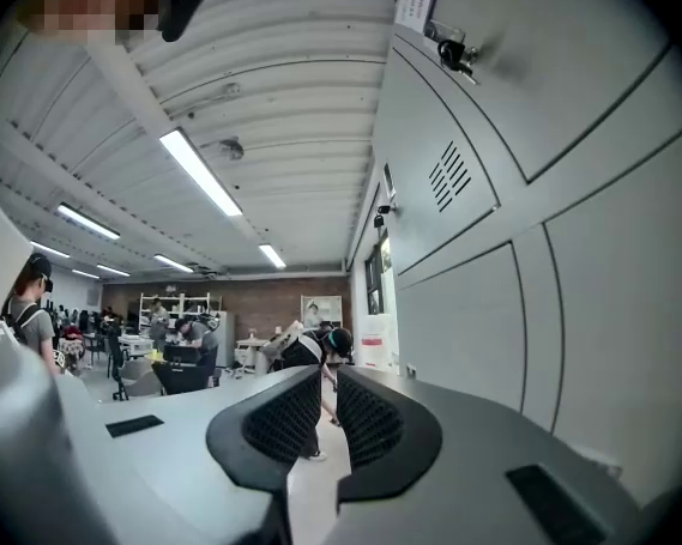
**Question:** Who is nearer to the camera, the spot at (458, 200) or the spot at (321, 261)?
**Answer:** the spot at (458, 200)

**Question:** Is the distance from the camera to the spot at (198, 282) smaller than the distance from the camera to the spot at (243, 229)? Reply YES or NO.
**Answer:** NO

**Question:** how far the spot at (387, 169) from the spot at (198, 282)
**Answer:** about 16.8 feet

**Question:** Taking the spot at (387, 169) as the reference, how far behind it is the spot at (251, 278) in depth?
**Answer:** about 11.8 feet

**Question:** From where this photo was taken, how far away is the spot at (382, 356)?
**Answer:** about 4.5 feet

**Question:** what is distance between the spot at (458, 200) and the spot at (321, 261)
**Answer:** about 12.8 feet

